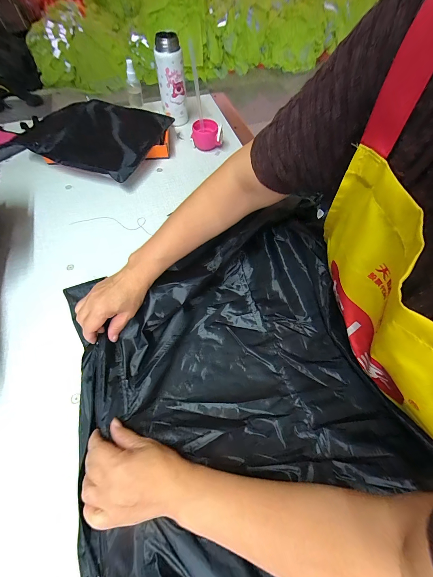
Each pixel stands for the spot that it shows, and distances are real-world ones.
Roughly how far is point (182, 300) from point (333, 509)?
28.8 cm

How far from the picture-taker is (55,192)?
0.570 meters

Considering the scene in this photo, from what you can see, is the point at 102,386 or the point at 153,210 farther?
the point at 153,210

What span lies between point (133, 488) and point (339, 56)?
44.8 centimetres

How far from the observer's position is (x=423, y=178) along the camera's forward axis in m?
0.178

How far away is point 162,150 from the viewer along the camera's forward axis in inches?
23.99

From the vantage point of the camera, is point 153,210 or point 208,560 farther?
point 153,210

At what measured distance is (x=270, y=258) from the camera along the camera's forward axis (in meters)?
0.463

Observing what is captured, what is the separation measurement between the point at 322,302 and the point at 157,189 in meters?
0.445

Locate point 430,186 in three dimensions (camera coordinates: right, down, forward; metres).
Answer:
(0.155, -0.074, 0.176)

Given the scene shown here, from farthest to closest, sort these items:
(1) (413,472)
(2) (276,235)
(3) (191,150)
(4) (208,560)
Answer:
(3) (191,150), (2) (276,235), (1) (413,472), (4) (208,560)

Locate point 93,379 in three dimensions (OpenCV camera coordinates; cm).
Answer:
(-17.3, 12.9, 34.2)

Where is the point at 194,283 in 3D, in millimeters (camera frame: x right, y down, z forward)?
(-34, -8, 381)

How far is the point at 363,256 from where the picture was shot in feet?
0.756

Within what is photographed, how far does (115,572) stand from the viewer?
25.5cm

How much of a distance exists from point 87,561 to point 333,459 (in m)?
0.304

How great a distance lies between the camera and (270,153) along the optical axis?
27.6 cm

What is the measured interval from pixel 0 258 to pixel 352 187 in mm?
604

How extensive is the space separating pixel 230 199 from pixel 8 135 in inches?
30.70

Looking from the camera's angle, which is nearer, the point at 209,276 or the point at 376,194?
the point at 376,194

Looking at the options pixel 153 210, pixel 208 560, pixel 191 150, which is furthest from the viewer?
pixel 191 150

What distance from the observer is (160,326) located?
39.1 cm

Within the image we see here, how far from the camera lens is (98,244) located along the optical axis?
1.633ft
